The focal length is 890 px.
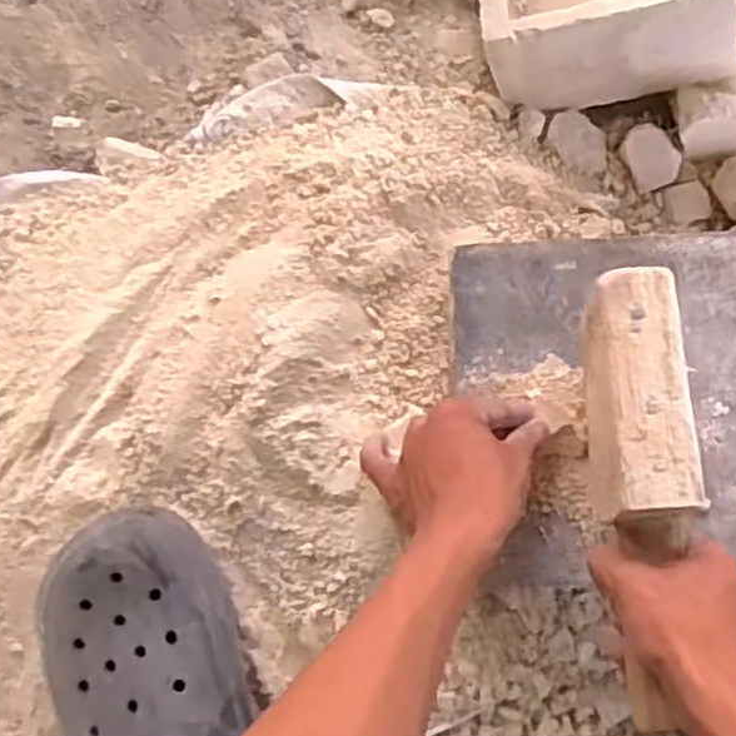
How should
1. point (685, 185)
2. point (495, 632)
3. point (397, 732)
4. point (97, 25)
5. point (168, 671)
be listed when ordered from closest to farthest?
point (397, 732)
point (168, 671)
point (495, 632)
point (685, 185)
point (97, 25)

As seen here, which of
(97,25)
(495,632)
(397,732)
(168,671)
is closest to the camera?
(397,732)

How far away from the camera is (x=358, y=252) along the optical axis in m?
0.652

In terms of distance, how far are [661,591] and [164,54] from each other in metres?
0.628

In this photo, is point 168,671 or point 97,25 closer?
point 168,671

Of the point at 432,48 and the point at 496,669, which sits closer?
the point at 496,669

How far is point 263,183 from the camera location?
69.5 centimetres

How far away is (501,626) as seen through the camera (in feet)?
2.039

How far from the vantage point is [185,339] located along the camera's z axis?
64.9 centimetres

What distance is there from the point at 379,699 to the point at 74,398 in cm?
36.7

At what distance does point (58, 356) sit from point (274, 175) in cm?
20.5

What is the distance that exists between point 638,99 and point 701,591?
442 mm

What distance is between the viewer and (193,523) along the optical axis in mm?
628

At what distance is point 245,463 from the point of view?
0.627 metres

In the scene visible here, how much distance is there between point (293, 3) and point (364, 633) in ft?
1.969

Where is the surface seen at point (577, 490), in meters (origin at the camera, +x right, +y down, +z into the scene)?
(0.142, 0.082, 0.598)

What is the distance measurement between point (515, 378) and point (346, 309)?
0.430ft

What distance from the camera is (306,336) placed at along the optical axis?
2.080 feet

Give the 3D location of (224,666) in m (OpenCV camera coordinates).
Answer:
(-0.085, 0.180, 0.576)

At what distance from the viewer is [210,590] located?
59.0 cm

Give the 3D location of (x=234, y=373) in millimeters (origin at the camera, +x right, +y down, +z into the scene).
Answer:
(-90, 2, 632)

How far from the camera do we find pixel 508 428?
1.857 ft
